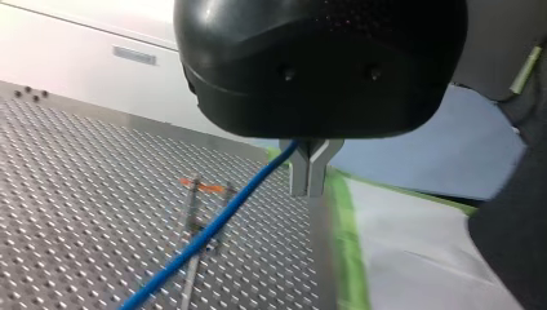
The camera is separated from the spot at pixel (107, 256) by 41.6 cm.
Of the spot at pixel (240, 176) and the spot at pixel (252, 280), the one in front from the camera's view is the spot at pixel (252, 280).
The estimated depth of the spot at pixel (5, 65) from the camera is 115.0 cm.
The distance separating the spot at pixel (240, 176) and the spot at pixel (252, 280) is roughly 23.5 cm.
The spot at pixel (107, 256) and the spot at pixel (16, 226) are 10.3 cm apart.
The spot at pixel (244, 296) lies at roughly 41.7 cm from the camera.
